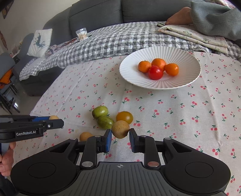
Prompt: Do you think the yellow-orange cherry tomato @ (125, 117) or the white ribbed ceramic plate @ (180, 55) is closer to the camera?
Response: the yellow-orange cherry tomato

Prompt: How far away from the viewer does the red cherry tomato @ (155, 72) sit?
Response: 0.25 meters

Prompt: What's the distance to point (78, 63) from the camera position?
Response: 0.50 meters

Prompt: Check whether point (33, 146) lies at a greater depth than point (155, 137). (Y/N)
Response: Y

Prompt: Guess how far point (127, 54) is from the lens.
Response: 0.40 meters

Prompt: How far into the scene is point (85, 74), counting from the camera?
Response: 0.40 meters

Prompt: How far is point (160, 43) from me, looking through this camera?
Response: 0.35 meters

